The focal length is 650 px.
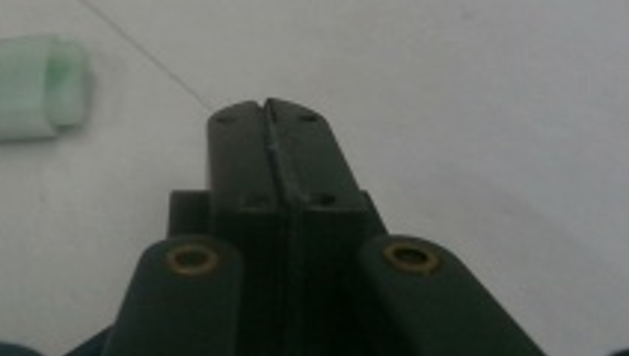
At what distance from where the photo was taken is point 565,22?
0.164 meters

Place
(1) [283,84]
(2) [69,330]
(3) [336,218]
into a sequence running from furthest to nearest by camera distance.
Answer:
(1) [283,84] > (2) [69,330] > (3) [336,218]

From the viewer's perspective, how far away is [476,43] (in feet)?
0.532

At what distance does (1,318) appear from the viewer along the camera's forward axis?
0.446ft

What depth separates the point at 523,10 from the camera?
0.543 ft

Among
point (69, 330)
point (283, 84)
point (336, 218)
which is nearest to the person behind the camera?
point (336, 218)

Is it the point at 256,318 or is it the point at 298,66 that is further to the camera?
the point at 298,66

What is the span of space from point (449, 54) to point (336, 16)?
0.029 metres

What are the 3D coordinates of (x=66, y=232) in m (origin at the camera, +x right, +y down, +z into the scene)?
(-0.057, 0.013, 0.144)

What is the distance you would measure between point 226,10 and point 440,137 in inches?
2.48

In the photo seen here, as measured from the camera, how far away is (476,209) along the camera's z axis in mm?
147

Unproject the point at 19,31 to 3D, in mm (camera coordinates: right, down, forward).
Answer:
(-81, -40, 164)

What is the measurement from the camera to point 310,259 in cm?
7.8

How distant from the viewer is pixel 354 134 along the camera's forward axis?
153 mm

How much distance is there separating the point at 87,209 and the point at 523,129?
10.1 centimetres

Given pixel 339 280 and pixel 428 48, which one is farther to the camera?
pixel 428 48

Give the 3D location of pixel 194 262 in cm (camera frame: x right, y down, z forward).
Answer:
(-1.4, 0.9, 7.2)

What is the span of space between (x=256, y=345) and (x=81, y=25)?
11.9 cm

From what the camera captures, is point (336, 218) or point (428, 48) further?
point (428, 48)

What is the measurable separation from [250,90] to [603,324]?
0.088m

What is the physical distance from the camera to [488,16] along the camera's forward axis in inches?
6.50

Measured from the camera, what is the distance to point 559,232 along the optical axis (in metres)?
0.145

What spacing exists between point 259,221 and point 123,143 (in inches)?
3.41
